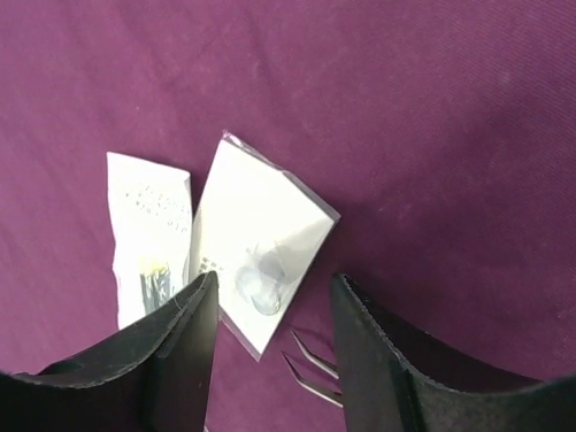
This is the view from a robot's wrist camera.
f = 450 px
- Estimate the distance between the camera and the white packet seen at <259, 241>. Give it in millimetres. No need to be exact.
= 155
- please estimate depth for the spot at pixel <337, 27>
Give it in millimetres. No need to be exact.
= 127
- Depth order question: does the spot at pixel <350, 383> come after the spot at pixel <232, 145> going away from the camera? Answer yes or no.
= No.
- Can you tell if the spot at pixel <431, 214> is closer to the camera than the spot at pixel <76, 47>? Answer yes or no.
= Yes.
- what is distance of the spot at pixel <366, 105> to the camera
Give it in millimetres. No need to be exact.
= 128
